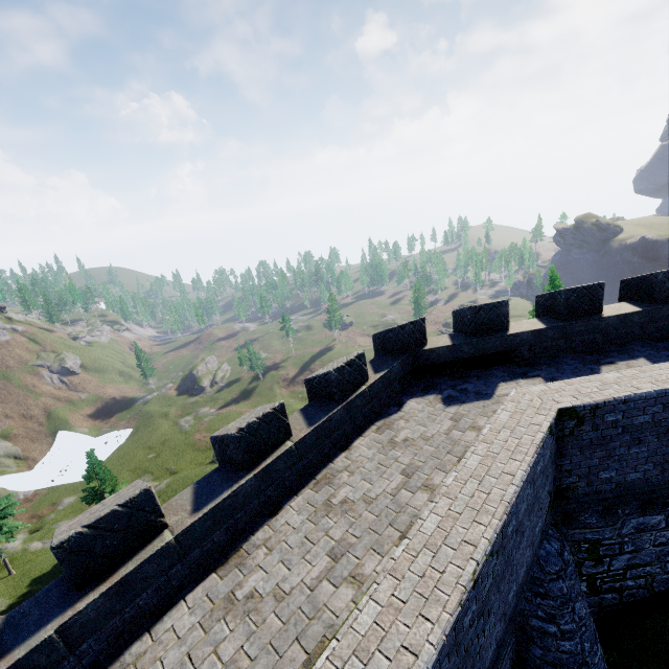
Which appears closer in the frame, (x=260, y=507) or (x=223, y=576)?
(x=223, y=576)

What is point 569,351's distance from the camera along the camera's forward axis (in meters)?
10.8

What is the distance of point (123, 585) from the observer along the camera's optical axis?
16.5 feet

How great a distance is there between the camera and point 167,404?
75.9 meters

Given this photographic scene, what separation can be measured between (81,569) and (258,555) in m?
2.69

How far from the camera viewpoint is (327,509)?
680 centimetres

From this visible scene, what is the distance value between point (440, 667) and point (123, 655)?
15.1ft

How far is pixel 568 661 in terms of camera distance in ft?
25.9

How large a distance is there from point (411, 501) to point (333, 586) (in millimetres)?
2107

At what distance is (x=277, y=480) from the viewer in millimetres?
7055

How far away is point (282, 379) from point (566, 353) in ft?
238

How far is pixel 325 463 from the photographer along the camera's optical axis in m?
8.05

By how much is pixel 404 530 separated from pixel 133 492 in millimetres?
4644

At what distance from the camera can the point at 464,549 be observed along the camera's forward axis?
14.7 feet

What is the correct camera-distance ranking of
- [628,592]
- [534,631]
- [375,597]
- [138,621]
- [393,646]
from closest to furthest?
[393,646] < [375,597] < [138,621] < [534,631] < [628,592]

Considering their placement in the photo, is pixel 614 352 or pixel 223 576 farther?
pixel 614 352

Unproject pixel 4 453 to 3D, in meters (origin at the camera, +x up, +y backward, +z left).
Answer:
(-21.90, -61.75, 60.88)

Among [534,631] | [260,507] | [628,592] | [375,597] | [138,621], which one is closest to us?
[375,597]

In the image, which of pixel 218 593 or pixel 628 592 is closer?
pixel 218 593

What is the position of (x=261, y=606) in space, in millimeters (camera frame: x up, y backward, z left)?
(-4290, -5270, 1144)

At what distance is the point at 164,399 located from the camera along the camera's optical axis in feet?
255

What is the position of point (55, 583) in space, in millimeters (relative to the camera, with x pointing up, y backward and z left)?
(-3802, -5102, 4249)

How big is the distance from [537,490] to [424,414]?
3.30 metres
